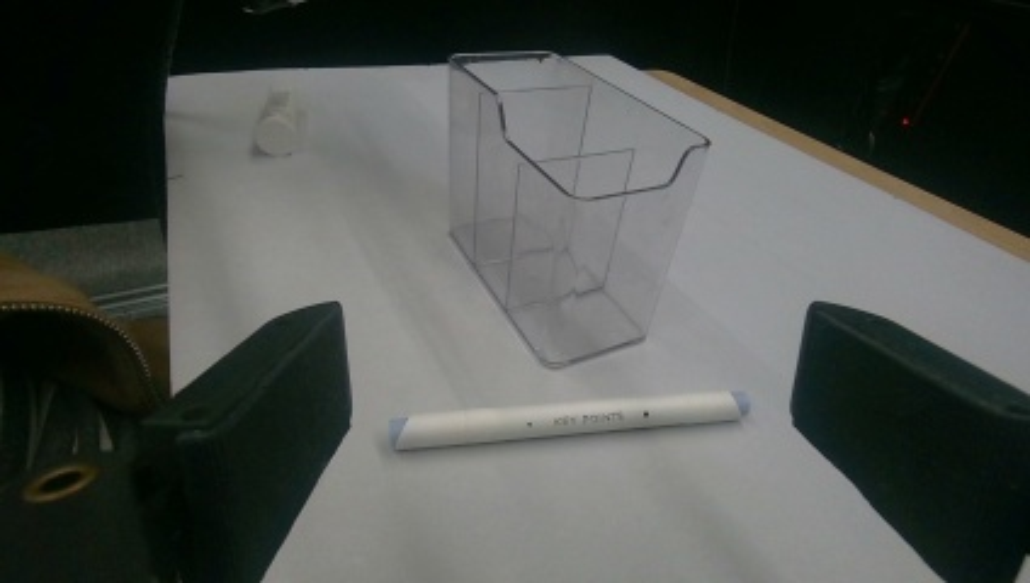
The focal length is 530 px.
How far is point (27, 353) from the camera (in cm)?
25.4
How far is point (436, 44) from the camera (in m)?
1.02
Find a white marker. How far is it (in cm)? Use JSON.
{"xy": [477, 426], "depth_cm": 19.7}
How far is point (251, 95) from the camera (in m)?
0.46
